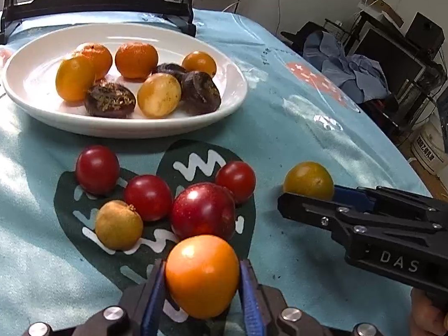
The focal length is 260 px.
Q: Which is more close to camera, the small yellow fruit at x=119, y=226 or the white plate at x=29, y=74?
A: the small yellow fruit
Q: Could you tell me how far apart the small yellow fruit at x=119, y=226 and the white plate at x=29, y=74 really are?
A: 20.9 centimeters
Q: For the small yellow fruit at x=119, y=226, is its width over 4 centimeters?
A: no
